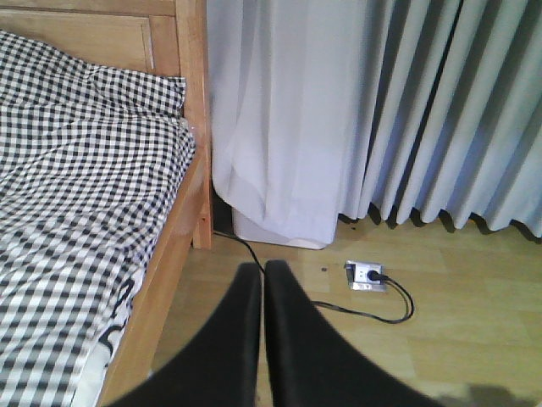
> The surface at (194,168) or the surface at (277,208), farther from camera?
surface at (277,208)
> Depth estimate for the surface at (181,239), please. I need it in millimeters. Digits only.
1003
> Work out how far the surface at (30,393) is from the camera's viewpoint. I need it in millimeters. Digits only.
459
